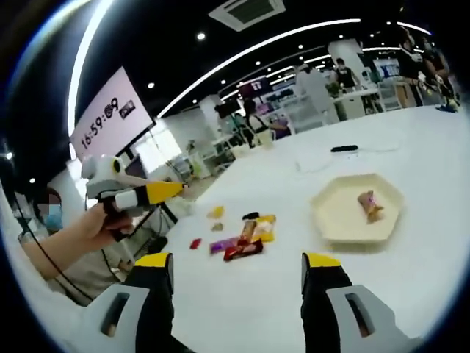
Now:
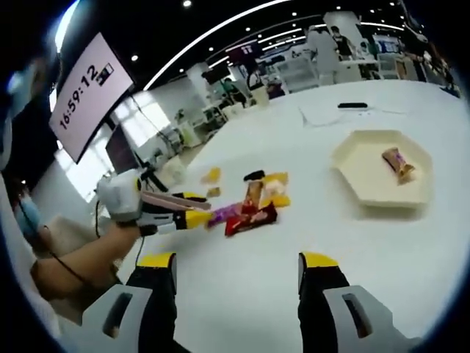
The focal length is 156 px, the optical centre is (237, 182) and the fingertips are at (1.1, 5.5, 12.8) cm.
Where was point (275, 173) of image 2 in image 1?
[266, 215]
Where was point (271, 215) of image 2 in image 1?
[258, 247]
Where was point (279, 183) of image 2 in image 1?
[268, 223]
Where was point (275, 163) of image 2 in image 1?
[268, 205]
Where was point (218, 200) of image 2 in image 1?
[220, 233]
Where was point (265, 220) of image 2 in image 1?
[254, 251]
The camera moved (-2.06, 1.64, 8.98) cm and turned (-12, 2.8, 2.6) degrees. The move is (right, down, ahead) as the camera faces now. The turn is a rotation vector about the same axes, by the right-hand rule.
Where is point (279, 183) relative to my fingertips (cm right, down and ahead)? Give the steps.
In image 1: (268, 223)
Lens distortion: small
Without the rotation = (268, 223) rotated by (12, -2.8, -2.6) degrees = (260, 188)
Disparity in x = 260 − 279 = -19 px
Pixels from centre = 260 − 237 = 23 px
Depth = (focal length × move right − pixels from centre × move ahead) ÷ disparity = (156 × (-2.06) − 23 × 8.98) ÷ (-19) = (-321.36 − 206.54) ÷ (-19) = -527.9 ÷ (-19) = 27.8 cm
Right of the camera = (x − centre x) × depth ÷ focal length = (279 − 237) × 27.8 ÷ 156 = 7.5 cm
Down from the camera = (y − centre y) × depth ÷ focal length = (183 − 182) × 27.8 ÷ 156 = 0.2 cm
From the fingertips = (right, down, depth) − fingertips = (7.5, 0.2, 27.8) − (1.1, 5.5, 12.8) = (6.4, -5.3, 15.0) cm
Between the fingers? no
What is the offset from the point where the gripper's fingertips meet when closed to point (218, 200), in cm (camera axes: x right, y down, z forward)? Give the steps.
In image 1: (220, 233)
Lens distortion: small
Without the rotation = (220, 233) rotated by (12, -2.8, -2.6) degrees = (215, 200)
Disparity in x = 215 − 218 = -3 px, too small to triangulate
Depth ≈ 35.9 cm
Right of the camera = (x − centre x) × depth ÷ focal length = (218 − 237) × 35.9 ÷ 156 = -4.4 cm
Down from the camera = (y − centre y) × depth ÷ focal length = (200 − 182) × 35.9 ÷ 156 = 4.1 cm
From the fingertips = (right, down, depth) − fingertips = (-4.4, 4.1, 35.9) − (1.1, 5.5, 12.8) = (-5.5, -1.4, 23.1) cm
Between the fingers? no
